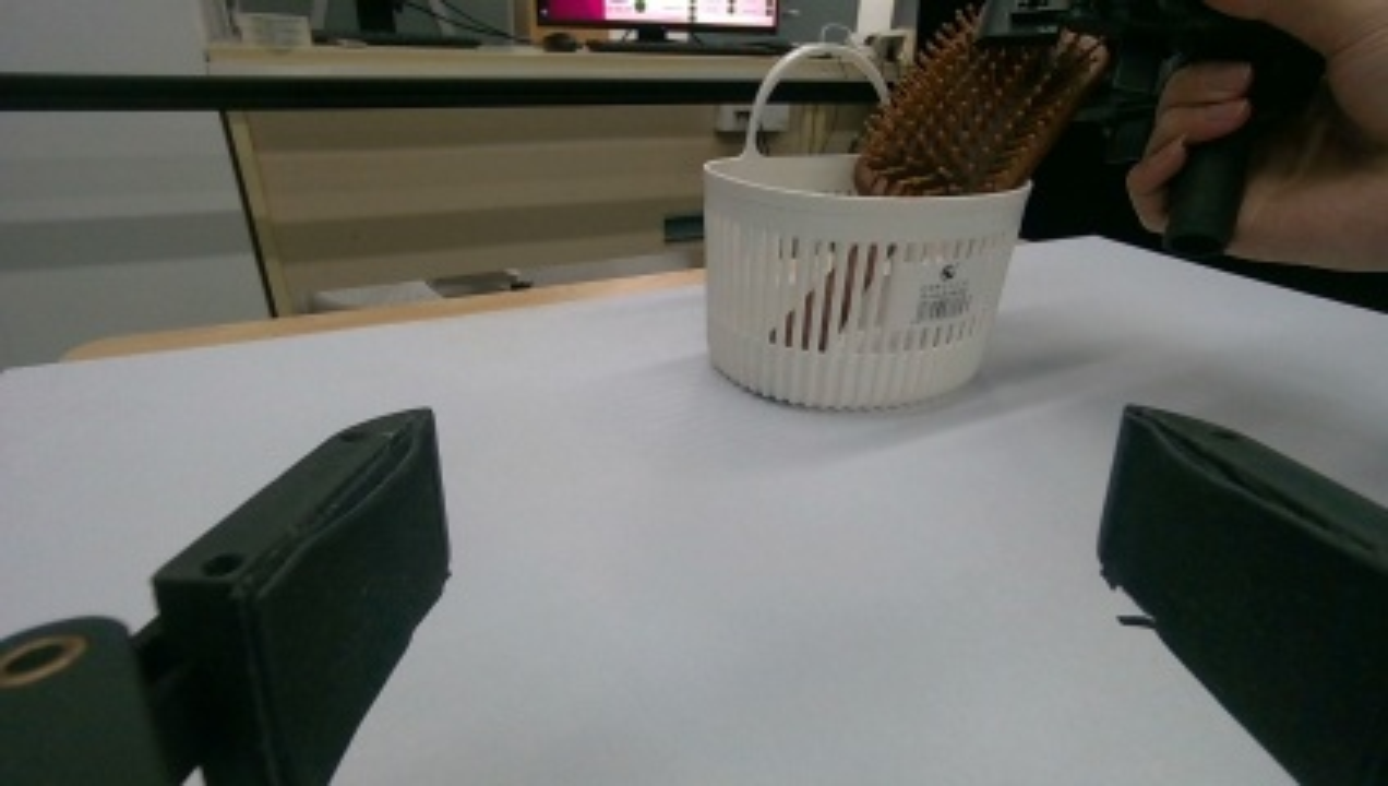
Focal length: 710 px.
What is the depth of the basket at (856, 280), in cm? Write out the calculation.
Physical span ≈ 14.6 cm
Edge pixels: (704, 192), (1003, 279)
Apparent span = sqrt((1003 - 704)^2 + (279 - 192)^2) = 311 px
Depth = focal length * physical span / apparent span = 710 * 14.6 / 311 = 33.3 cm
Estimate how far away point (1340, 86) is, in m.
0.255
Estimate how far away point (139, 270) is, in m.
1.168
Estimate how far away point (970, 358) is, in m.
0.350
